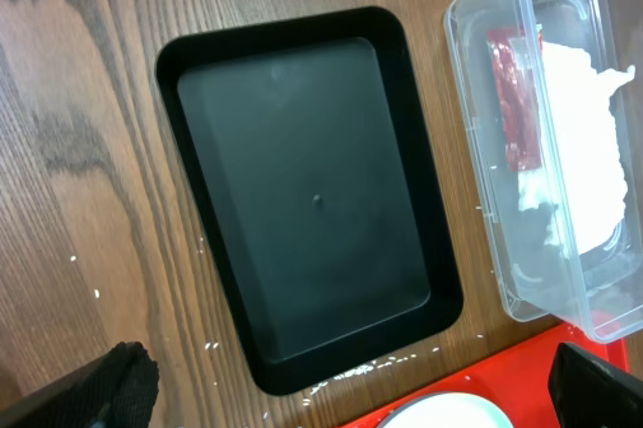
If each half of the frame held a separate inventory, which half's inventory, left or right, would be missing the red wrapper? left
Taking the gripper as zero, is the red wrapper's sideways error toward the camera's right or left? right
